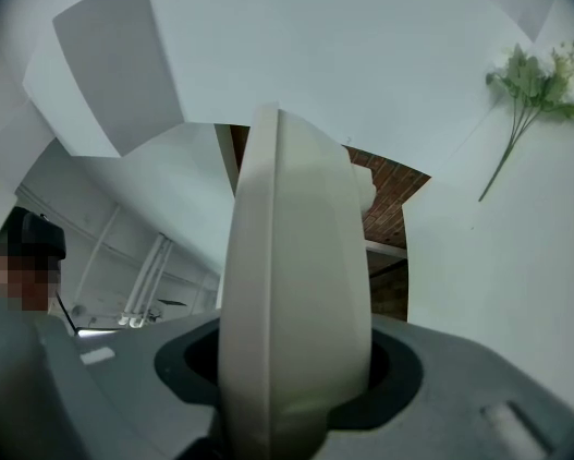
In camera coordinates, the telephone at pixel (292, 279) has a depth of 2.5 in.
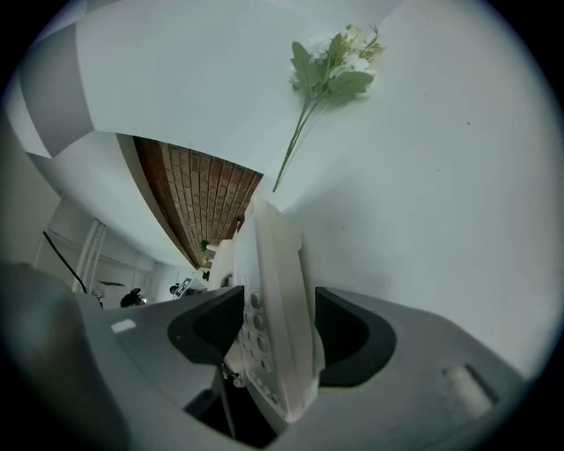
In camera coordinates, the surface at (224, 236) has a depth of 53.0 in.
